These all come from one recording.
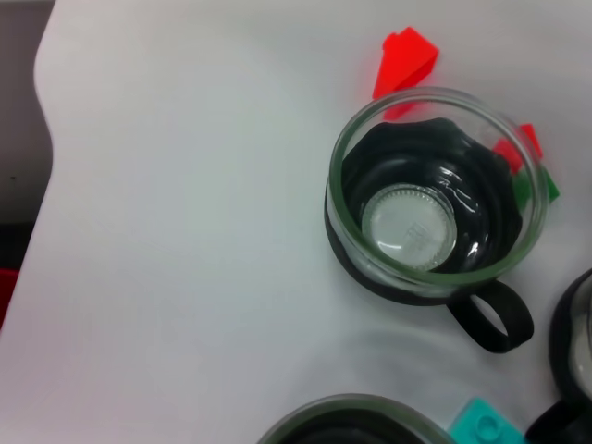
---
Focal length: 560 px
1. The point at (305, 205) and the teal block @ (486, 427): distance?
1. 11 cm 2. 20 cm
1
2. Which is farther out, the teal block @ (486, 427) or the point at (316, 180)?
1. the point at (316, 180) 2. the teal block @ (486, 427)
1
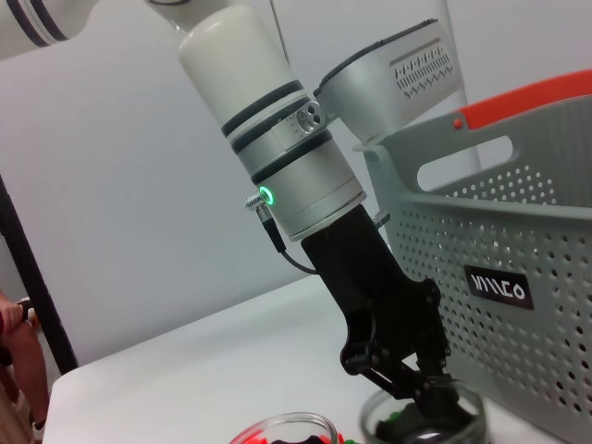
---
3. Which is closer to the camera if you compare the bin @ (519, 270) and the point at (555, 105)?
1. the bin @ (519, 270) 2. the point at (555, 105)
1
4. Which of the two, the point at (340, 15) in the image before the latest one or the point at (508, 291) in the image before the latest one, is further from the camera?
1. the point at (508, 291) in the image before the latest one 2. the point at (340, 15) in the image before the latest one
2
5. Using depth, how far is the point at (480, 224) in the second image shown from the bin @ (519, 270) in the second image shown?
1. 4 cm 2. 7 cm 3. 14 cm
1
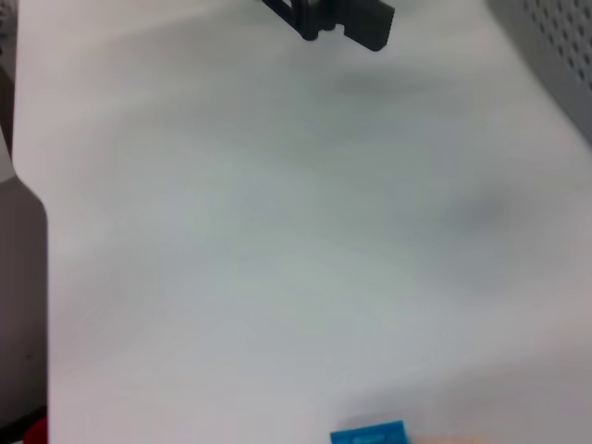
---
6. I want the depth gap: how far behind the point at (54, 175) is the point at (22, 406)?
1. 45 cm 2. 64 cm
2
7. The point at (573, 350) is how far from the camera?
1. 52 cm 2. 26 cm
2
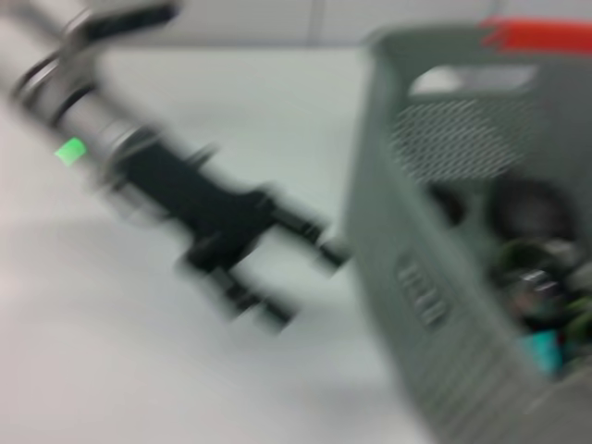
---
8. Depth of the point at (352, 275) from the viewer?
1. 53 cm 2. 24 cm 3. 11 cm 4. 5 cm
1
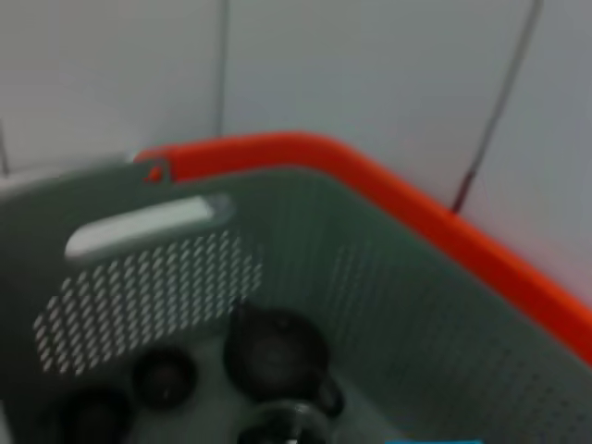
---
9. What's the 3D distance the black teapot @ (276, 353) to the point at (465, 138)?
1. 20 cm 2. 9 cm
1
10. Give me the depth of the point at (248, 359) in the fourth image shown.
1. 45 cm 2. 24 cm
1
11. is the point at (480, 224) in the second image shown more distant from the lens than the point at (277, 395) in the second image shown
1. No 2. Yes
1
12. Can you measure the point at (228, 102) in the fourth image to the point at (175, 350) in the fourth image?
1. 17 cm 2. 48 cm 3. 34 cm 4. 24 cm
3
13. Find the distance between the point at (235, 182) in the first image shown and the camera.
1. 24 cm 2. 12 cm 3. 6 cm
1
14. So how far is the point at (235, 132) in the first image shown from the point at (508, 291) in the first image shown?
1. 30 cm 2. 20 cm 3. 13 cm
3
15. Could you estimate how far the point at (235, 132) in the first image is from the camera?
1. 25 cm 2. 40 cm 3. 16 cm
1
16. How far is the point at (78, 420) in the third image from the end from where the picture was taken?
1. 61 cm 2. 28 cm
2
